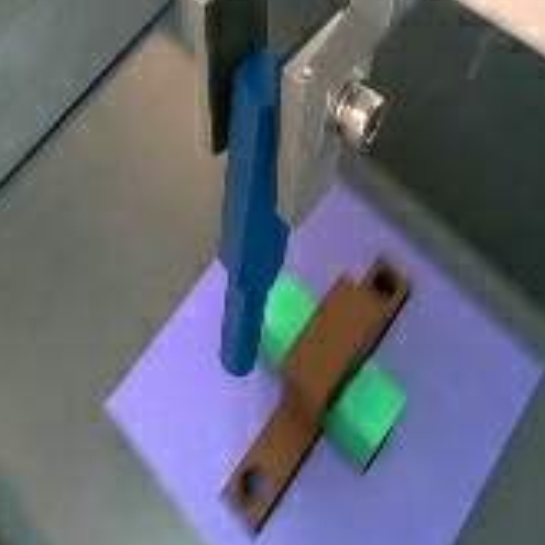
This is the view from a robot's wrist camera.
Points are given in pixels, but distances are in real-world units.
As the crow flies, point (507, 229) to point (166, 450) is 30.9 centimetres.
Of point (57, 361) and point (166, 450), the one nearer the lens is point (166, 450).
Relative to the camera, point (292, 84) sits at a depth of 11.0 centimetres.
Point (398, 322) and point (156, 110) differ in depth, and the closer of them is point (398, 322).
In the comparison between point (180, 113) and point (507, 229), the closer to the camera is point (507, 229).
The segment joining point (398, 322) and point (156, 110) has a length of 29.8 centimetres.
